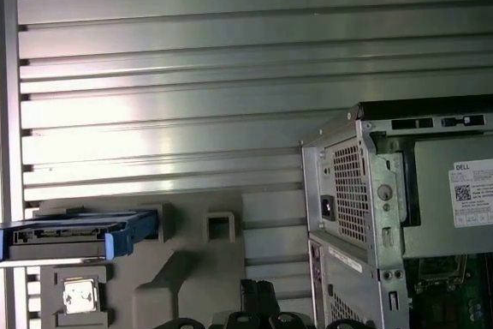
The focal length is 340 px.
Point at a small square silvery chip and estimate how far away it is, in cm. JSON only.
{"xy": [79, 291], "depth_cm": 34.2}
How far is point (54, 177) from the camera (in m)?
0.370
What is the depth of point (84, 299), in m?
0.343
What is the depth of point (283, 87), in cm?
38.1
